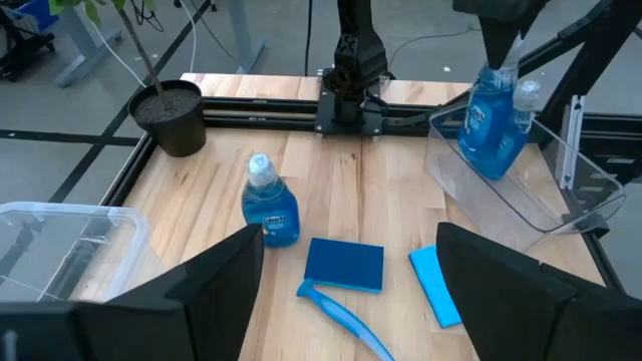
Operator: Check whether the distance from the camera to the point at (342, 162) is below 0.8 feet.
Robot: No
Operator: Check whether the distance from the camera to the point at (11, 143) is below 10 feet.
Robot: Yes
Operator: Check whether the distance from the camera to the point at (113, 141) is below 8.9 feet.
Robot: Yes
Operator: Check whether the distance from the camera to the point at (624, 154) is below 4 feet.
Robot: Yes
